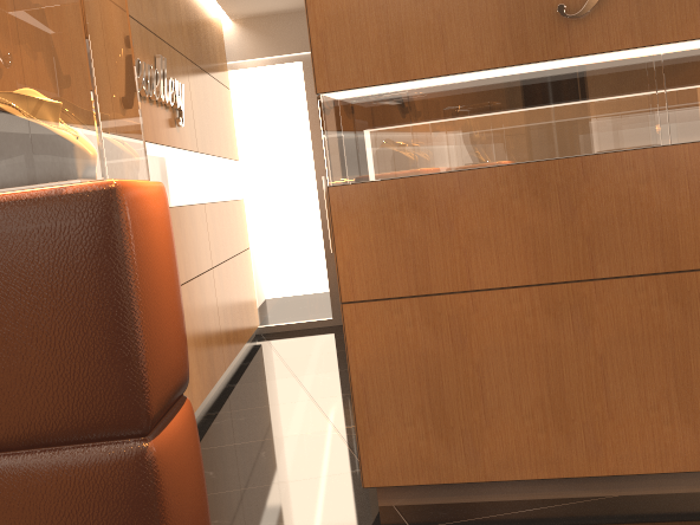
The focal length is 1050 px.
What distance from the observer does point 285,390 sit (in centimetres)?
776

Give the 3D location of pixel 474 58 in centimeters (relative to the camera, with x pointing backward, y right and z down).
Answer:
(-440, 52, -85)

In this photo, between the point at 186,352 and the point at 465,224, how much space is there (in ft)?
7.71

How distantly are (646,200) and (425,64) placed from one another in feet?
3.51

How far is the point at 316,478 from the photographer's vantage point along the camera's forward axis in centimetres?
529

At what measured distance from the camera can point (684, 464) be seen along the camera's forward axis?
4.39 m

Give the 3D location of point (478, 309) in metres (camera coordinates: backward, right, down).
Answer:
(-4.50, 0.55, 0.20)

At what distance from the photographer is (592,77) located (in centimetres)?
432

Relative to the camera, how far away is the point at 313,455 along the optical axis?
226 inches

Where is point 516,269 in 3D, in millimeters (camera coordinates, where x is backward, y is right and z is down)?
(-4450, 698, 27)

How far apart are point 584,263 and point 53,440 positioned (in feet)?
9.50

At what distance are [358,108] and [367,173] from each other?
28cm

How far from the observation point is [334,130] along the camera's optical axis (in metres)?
4.55

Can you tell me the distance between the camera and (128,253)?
193cm

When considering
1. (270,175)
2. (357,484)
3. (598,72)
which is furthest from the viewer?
(270,175)

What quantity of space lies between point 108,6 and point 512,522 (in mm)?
2946

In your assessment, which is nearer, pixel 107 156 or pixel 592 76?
pixel 107 156

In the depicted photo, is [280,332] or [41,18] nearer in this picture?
[41,18]

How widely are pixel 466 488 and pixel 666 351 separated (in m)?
1.04

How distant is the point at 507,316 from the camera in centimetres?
448

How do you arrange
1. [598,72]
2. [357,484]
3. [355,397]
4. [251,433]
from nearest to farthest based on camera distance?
[598,72], [355,397], [357,484], [251,433]

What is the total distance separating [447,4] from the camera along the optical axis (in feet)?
14.5

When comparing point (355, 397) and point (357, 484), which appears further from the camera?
point (357, 484)
